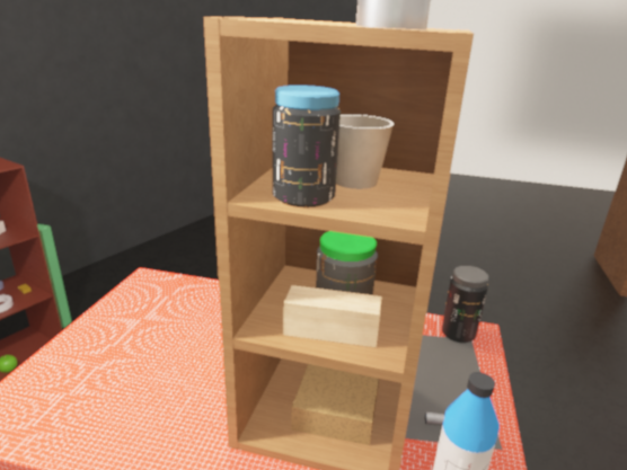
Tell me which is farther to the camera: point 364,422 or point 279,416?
point 279,416

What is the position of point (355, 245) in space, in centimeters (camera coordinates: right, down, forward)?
(5.8, 1.4, 64.8)

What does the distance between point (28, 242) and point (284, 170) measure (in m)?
1.98

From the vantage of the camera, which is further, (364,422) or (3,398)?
(3,398)

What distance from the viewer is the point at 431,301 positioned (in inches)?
108.28

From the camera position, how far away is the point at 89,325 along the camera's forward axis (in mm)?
950

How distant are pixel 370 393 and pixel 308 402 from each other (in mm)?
97

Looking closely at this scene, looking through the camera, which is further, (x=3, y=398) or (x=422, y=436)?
(x=3, y=398)

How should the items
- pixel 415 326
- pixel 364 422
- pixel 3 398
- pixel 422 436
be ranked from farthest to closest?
pixel 3 398, pixel 422 436, pixel 364 422, pixel 415 326

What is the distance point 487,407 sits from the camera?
542 millimetres

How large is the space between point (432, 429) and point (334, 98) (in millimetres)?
534

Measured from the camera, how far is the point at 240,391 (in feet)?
2.18

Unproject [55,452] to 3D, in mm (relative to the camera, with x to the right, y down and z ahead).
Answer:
(-365, 308, 676)

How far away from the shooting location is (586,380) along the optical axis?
7.115 feet

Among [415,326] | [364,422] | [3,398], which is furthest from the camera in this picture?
[3,398]

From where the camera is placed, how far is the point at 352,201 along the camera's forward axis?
550 mm

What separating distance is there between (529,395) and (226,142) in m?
2.06

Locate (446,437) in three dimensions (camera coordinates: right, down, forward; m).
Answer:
(0.163, 0.249, 0.570)

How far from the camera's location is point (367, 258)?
2.102 ft

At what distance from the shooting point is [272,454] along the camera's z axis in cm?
67.3

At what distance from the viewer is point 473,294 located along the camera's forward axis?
88.2 centimetres

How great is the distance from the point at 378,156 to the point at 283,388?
0.43m

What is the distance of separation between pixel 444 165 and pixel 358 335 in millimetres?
252
